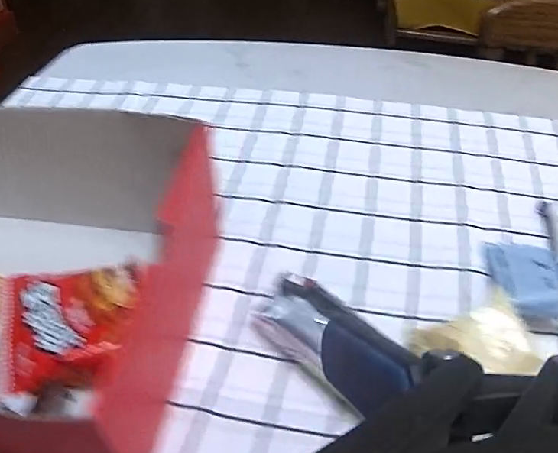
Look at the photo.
Q: what depth is point [442, 24] at
A: 191.8 cm
Q: If I'm looking through this camera, how far away is point [65, 202]?
A: 41.6 cm
Q: which of point [221, 8] and point [412, 318] does the camera see from farther away
A: point [221, 8]
Q: what depth is point [523, 246] at
A: 41.0 cm
